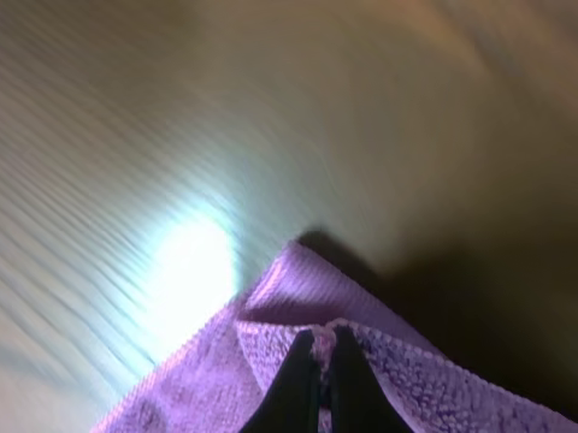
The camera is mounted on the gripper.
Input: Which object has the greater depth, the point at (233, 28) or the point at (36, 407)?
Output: the point at (36, 407)
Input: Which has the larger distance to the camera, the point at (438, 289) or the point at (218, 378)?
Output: the point at (218, 378)
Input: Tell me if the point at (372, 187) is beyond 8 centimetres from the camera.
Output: yes
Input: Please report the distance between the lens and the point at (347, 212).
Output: around 13.1 centimetres
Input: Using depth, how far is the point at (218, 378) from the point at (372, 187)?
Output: around 8.9 centimetres
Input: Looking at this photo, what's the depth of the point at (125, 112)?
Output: around 14.7 centimetres
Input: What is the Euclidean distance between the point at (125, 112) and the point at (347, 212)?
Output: around 8.9 centimetres
